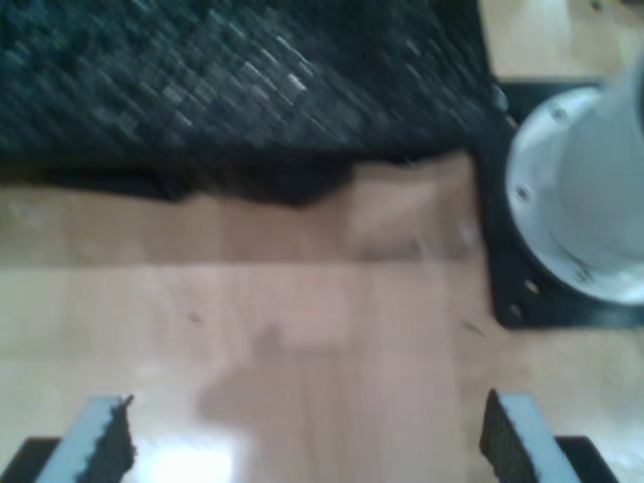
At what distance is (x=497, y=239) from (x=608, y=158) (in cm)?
8.9

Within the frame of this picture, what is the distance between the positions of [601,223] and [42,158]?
25.9 centimetres

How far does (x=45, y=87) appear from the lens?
0.257 m

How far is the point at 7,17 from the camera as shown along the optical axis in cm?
26.1

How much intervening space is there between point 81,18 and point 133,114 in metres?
0.048

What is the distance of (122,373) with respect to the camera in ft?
1.079

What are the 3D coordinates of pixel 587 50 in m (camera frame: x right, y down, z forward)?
(0.164, -0.122, 0.386)

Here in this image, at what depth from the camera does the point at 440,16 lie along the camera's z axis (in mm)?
278

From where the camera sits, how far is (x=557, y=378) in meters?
0.344

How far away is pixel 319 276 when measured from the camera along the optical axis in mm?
346

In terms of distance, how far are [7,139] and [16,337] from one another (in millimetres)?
122

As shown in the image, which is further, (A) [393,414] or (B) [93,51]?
(A) [393,414]

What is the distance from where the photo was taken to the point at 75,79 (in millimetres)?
258

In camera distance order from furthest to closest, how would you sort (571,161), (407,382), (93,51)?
(407,382) > (571,161) > (93,51)

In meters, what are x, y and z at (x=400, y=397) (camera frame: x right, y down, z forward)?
(0.042, 0.083, 0.336)

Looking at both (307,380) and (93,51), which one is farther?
(307,380)

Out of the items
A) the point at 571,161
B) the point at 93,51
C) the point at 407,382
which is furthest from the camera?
the point at 407,382

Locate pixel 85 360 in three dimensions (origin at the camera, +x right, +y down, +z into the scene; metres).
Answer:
(-0.127, 0.061, 0.329)

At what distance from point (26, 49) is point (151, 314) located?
0.145 metres

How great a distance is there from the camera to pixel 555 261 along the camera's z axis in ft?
1.121

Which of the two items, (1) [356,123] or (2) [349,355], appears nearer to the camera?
(1) [356,123]

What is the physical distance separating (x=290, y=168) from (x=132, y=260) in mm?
108

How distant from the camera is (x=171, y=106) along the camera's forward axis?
10.18 inches
